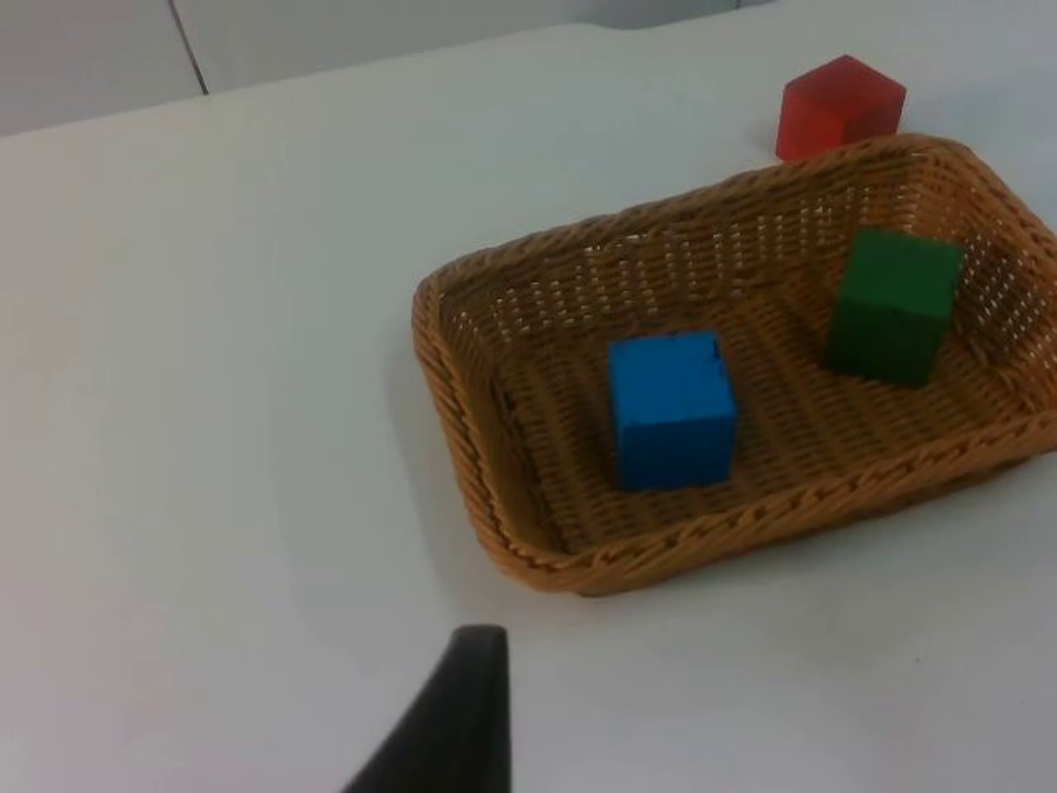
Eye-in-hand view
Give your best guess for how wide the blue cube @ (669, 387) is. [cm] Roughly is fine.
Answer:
about 5 cm
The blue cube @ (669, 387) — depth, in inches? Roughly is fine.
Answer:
about 17 in
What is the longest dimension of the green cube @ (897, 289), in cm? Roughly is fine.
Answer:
about 7 cm
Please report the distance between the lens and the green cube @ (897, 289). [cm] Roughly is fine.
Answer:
about 46 cm
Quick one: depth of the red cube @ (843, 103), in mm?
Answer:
about 573 mm
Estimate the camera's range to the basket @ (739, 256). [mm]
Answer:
about 527 mm
